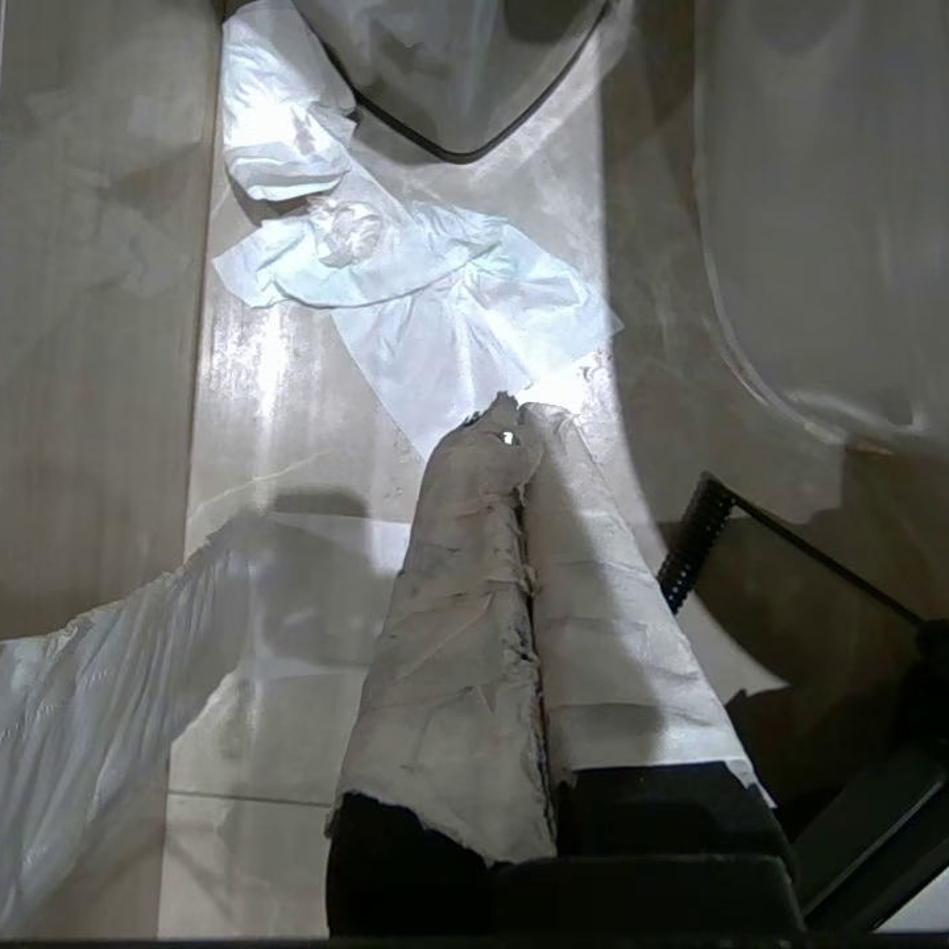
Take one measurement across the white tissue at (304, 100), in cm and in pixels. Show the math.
True span ~ 8.7 cm
Edge pixels: (220, 100), (353, 100)
Span in pixels = 353 - 220 = 133 px
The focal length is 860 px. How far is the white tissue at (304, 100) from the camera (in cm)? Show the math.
Distance from the camera = focal length * true span / span in pixels = 860 * 8.7 / 133 = 56.3 cm
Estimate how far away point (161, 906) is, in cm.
60.1
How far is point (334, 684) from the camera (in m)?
0.600
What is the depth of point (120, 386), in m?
0.463
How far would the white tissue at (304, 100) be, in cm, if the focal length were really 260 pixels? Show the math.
Distance from the camera = focal length * true span / span in pixels = 260 * 8.7 / 133 = 17.0 cm
